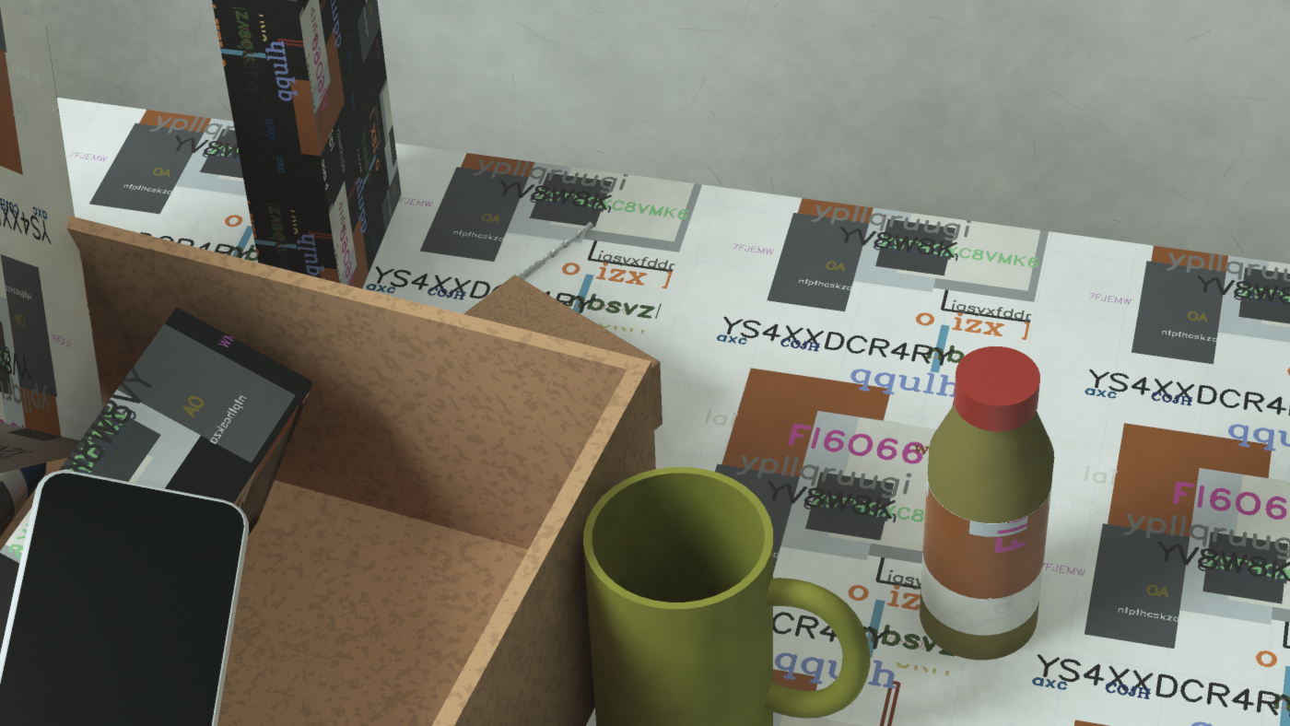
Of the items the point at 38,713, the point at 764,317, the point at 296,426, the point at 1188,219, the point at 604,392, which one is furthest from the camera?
the point at 1188,219

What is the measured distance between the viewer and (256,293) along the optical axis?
3.477 feet

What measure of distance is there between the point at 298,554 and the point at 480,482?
82 mm

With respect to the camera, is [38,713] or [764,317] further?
[764,317]

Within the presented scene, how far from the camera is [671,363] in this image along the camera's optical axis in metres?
1.183

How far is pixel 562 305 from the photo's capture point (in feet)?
3.789

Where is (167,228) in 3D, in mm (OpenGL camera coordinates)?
(-216, 61, -1254)

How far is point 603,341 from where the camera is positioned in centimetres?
113.9

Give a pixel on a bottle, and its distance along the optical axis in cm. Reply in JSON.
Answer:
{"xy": [987, 509], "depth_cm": 100.3}

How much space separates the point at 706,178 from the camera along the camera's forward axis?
161.7 centimetres

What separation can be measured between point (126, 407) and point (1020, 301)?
1.317 ft

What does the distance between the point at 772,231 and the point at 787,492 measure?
158mm

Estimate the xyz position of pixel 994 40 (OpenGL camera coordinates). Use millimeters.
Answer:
(188, 174, -1498)

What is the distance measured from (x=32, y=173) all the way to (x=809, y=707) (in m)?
0.356

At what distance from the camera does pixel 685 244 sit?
123.5cm

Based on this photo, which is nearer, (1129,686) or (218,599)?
(218,599)

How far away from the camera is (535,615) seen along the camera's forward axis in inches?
37.54

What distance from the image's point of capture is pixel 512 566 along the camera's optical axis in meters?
1.100
